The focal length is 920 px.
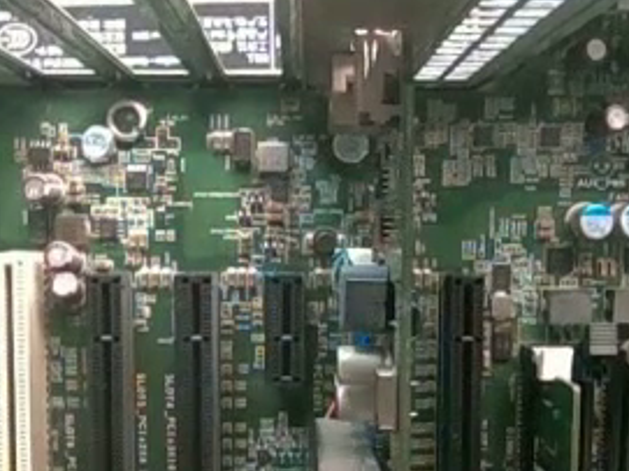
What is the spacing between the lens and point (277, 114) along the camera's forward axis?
0.215 metres

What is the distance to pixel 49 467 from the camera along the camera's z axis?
212 millimetres

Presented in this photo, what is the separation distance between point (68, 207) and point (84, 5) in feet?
0.154

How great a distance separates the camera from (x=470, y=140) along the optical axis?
0.215m

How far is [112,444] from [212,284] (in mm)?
45

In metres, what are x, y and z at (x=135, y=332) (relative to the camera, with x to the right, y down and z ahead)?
(-0.042, 0.023, 0.213)

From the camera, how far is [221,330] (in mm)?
214

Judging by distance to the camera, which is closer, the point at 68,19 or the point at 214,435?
the point at 68,19

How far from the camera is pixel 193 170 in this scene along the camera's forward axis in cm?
21.4

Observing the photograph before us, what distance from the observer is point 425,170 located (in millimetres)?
215

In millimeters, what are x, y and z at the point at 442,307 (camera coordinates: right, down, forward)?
(30, 17, 212)

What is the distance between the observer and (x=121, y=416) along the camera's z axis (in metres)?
0.212

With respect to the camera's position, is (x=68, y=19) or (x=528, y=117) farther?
(x=528, y=117)

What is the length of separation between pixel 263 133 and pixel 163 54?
29 mm

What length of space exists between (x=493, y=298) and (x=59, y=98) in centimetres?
11.1

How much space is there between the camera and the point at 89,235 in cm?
21.3

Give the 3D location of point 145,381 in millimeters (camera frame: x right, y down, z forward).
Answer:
(-40, 35, 214)

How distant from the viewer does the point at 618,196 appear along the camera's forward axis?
21.6 cm

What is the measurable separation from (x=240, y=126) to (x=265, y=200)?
0.018 meters

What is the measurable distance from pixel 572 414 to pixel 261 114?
0.316ft
